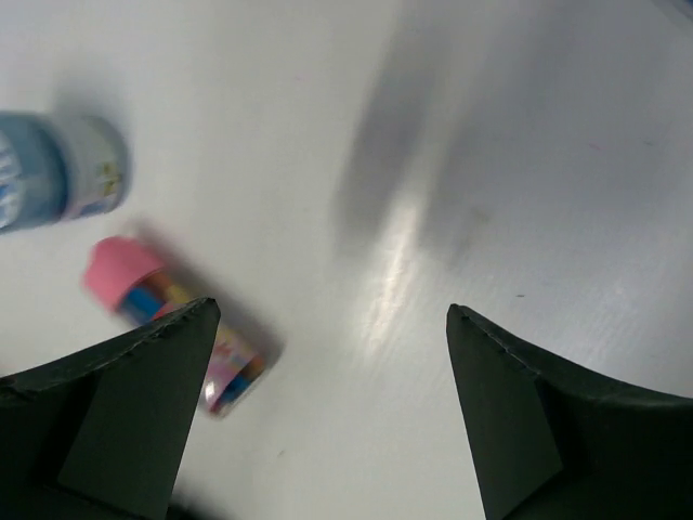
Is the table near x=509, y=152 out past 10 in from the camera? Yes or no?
No.
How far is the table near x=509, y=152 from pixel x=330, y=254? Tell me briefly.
Just about 4.2 in.
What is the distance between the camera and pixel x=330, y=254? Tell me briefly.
Depth: 9.6 in.
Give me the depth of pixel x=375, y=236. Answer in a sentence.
The depth is 9.2 in.
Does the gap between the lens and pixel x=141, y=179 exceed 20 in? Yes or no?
No.
